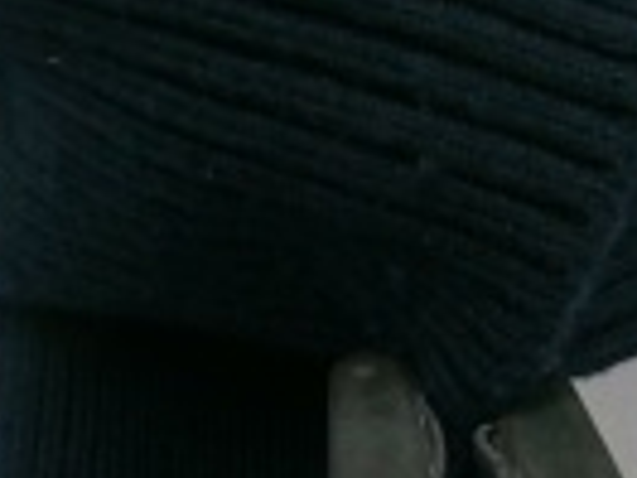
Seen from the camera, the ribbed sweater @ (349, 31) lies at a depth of 10.6 cm.
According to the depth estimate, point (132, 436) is 11.9 cm from the camera.
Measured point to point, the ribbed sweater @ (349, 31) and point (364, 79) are 0.5 cm apart.
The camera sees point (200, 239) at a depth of 9.9 cm.
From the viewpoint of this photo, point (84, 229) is 10.4 cm away.
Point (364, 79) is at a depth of 10.7 cm.
